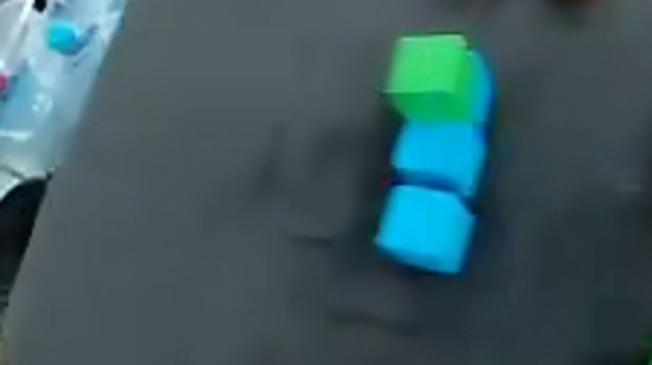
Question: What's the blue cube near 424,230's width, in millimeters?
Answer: 40 millimeters, roughly.

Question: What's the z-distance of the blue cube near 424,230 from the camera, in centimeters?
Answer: 27 centimeters from the camera.

